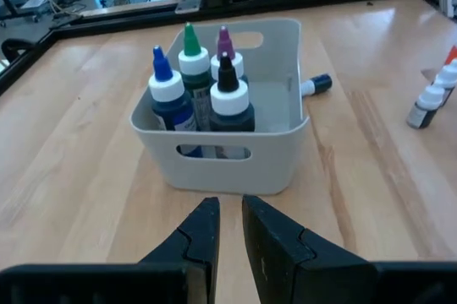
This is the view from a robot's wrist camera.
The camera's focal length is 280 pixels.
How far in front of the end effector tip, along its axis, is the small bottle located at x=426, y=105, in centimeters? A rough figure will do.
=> 16 cm.
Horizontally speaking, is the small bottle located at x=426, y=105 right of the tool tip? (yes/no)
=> Yes.
